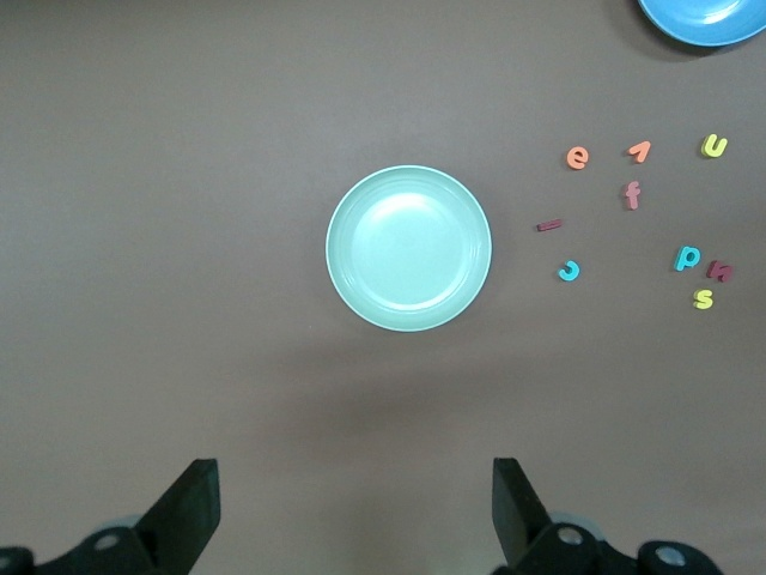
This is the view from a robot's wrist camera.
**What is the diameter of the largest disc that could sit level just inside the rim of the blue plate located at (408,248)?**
about 0.186 m

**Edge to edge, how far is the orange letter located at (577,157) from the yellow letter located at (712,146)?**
about 0.140 m

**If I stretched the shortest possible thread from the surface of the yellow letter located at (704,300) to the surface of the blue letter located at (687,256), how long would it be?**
about 0.034 m

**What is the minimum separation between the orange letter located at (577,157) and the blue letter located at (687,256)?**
about 0.162 m

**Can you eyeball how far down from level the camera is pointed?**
about 82 deg

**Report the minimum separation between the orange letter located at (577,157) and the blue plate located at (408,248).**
about 0.121 m

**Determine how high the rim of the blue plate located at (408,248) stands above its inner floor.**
about 0.019 m

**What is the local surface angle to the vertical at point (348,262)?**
about 63 deg

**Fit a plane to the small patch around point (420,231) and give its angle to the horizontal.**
about 1 deg

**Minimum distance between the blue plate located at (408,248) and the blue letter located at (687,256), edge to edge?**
about 0.239 m

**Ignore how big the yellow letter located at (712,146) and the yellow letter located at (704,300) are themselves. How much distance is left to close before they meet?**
about 0.164 m

